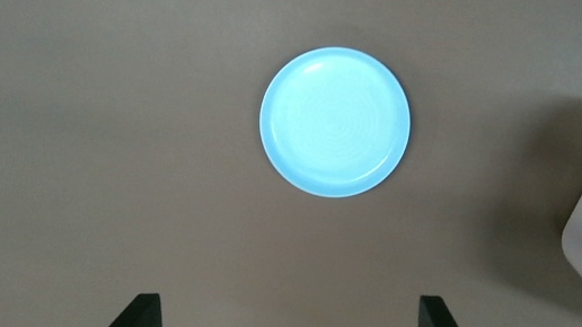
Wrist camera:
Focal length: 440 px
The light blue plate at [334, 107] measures 18.4 centimetres across.
